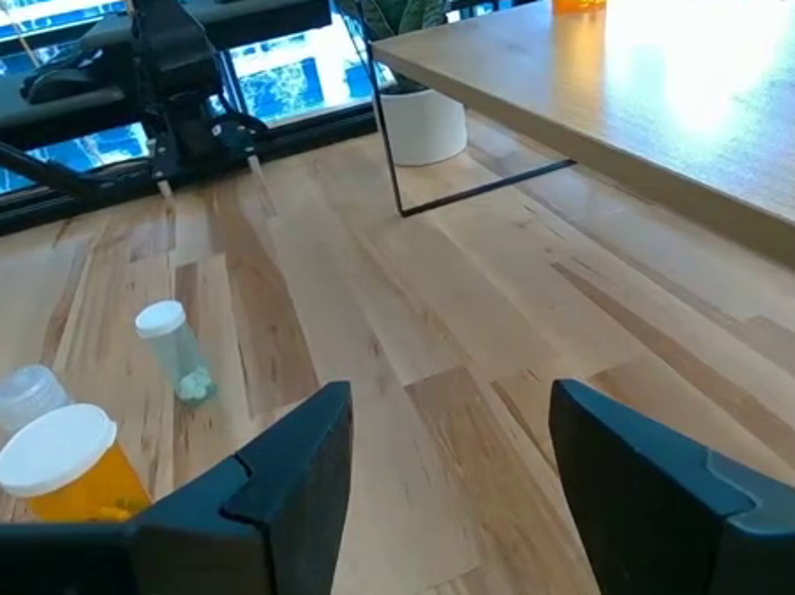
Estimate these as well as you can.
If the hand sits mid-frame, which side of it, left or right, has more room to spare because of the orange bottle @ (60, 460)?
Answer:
right
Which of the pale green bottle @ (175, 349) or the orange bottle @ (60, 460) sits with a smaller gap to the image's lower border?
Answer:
the orange bottle
